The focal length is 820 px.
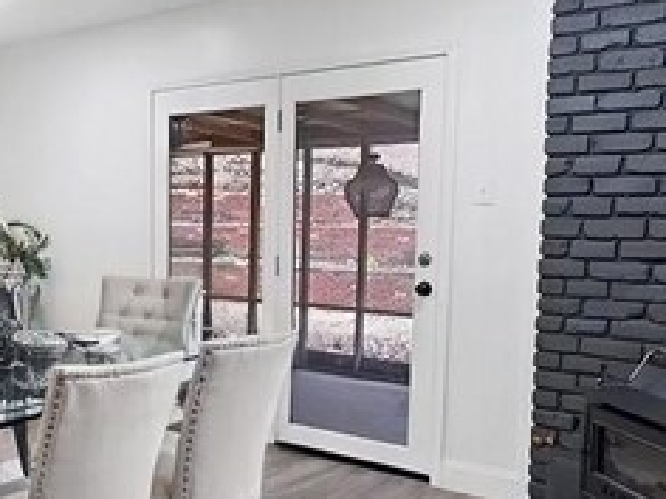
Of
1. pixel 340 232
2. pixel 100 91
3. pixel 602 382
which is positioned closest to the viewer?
pixel 602 382

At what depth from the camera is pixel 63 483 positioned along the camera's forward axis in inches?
69.4

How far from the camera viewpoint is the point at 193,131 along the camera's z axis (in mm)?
4744

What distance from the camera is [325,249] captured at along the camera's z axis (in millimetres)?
4329

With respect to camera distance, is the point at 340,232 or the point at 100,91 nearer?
the point at 340,232

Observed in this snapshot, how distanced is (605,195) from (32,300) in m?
3.64

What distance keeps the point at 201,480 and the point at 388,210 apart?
6.95ft

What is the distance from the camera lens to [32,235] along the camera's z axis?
5349mm

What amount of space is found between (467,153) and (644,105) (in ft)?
2.39

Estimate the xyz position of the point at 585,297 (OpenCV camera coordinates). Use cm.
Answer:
(98, 21, 358)

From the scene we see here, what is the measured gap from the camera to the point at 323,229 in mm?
4320

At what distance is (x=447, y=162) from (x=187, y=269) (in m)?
1.71

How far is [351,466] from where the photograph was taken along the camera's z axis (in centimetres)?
419

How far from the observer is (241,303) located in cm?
467

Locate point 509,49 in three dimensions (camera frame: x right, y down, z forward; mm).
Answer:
(711, -847, 3796)

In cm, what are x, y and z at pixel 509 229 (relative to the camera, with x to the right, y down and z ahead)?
(73, -8, 381)

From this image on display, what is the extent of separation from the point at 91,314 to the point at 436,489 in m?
2.50

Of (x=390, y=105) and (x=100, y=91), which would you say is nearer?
(x=390, y=105)

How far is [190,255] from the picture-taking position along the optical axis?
15.8ft

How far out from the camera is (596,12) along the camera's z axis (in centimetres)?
356

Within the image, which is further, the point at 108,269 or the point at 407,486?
the point at 108,269

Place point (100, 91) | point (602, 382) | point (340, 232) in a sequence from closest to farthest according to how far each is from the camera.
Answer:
point (602, 382) < point (340, 232) < point (100, 91)

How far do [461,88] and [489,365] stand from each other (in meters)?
1.24
